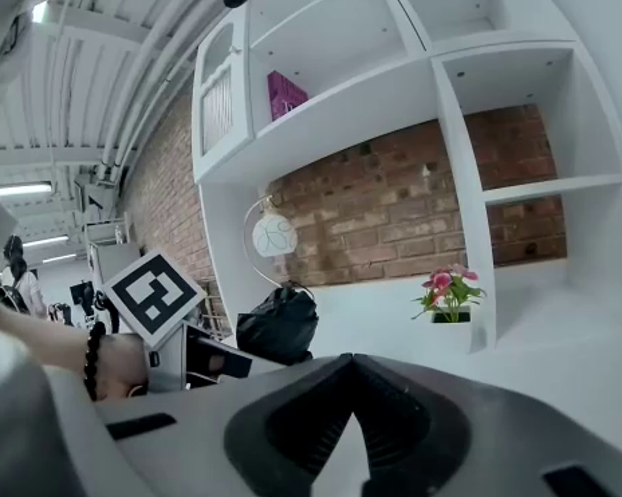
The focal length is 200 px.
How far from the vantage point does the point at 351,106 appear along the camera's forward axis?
15.14 inches

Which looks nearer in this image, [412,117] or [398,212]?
[412,117]

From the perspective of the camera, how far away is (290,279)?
90.5 centimetres

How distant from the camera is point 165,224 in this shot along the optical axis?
5.591ft

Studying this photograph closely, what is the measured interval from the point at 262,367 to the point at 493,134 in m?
0.753

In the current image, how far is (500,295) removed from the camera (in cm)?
35.0

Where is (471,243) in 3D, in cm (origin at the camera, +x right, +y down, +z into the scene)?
(32.5, -1.4, 33.4)

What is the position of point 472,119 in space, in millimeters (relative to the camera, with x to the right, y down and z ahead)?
(456, -396, 423)

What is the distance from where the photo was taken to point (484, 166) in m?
0.427

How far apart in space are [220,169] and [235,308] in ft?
1.480

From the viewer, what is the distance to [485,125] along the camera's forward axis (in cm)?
40.2

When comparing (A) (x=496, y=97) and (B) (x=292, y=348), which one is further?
(A) (x=496, y=97)

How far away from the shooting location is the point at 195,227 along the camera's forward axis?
1.347m

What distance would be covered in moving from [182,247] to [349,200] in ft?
4.632

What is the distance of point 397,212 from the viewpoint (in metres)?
0.601

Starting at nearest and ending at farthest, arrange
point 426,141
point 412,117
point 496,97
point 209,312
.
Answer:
point 496,97 → point 412,117 → point 426,141 → point 209,312

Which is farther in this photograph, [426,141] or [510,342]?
[426,141]

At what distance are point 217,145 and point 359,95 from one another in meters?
0.410

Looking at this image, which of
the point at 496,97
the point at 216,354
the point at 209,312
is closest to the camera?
the point at 216,354

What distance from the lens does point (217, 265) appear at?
66.2 centimetres

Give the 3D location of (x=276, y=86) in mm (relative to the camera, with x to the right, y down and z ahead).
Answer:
(-118, -470, 514)

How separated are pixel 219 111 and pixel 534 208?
0.975 m

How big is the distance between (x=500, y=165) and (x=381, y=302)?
1.786ft
